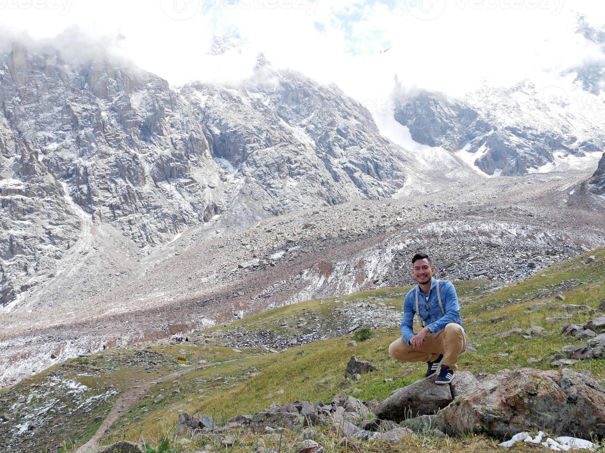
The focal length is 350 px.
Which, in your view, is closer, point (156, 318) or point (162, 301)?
point (156, 318)

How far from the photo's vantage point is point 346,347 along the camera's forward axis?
21750 millimetres

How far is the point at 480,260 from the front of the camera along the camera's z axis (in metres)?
50.5

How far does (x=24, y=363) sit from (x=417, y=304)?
58.0 metres

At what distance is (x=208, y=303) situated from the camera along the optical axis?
2412 inches

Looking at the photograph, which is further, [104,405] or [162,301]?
[162,301]

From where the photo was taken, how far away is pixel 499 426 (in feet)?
16.2

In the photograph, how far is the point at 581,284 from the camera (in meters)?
26.4

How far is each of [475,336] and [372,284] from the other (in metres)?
41.2

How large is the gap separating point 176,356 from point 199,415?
2083cm

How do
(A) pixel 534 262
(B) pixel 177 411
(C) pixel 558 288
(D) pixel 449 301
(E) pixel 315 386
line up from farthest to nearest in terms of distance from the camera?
(A) pixel 534 262 → (C) pixel 558 288 → (B) pixel 177 411 → (E) pixel 315 386 → (D) pixel 449 301

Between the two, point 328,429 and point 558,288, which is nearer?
point 328,429

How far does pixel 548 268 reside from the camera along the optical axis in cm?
3747

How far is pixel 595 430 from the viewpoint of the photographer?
15.0 ft

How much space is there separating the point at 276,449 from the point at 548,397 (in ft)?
13.0

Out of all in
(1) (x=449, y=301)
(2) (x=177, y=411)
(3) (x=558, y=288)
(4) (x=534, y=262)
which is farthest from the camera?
(4) (x=534, y=262)

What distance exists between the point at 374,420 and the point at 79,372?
29.9 meters

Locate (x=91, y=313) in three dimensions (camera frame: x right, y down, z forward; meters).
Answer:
(-46.72, 19.41, 77.38)

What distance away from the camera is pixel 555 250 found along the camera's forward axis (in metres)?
52.6

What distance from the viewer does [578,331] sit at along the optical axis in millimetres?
10222

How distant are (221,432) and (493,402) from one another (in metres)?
5.53

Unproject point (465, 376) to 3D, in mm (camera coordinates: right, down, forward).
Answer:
(3271, 3025, 6982)

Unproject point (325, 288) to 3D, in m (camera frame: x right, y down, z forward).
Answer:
(3.76, 10.38, 57.82)
